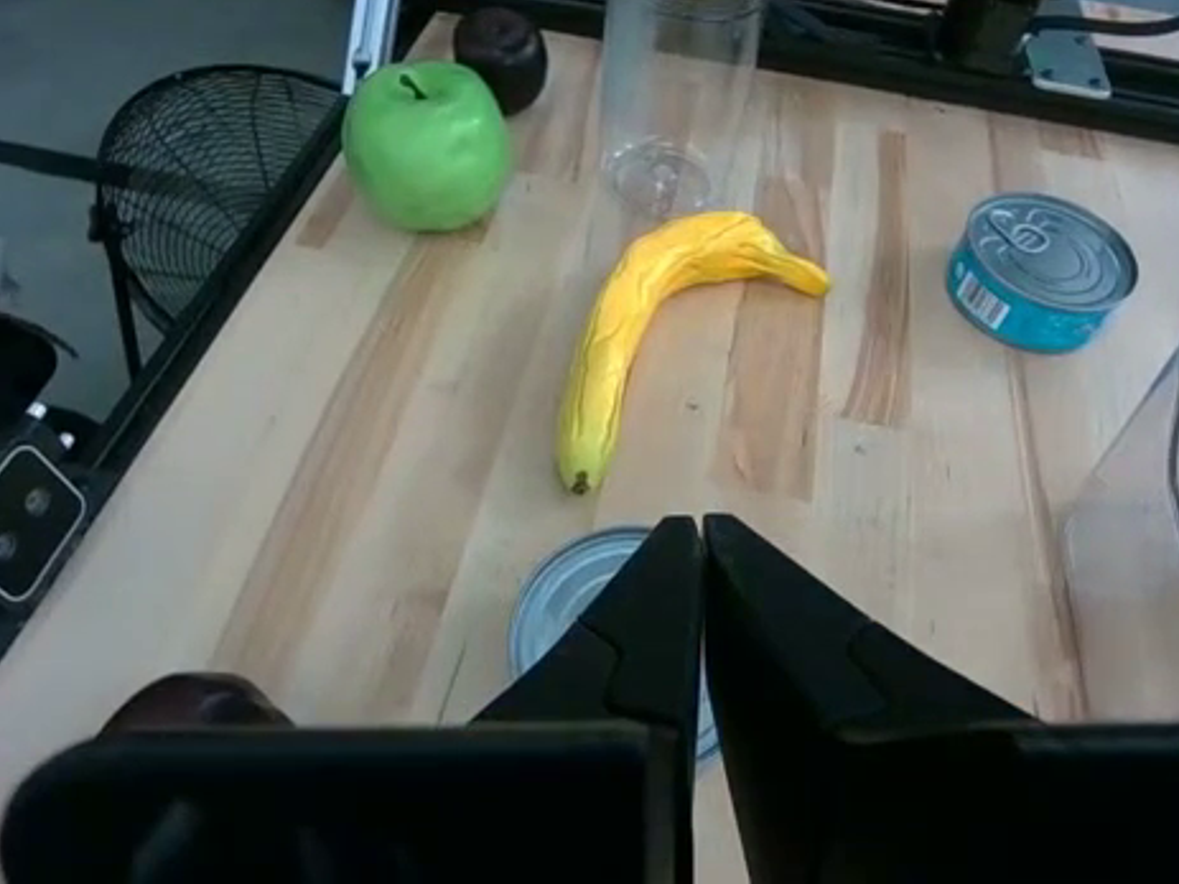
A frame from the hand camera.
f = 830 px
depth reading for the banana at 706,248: 39.5cm
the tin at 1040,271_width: 7.7cm
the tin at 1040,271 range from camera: 40.2cm
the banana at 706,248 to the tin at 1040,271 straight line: 16.4cm
